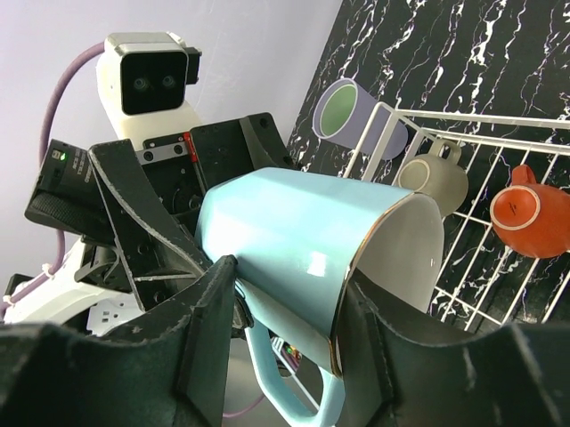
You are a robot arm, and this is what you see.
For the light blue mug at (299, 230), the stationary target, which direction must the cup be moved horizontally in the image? left
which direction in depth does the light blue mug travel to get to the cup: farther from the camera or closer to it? farther
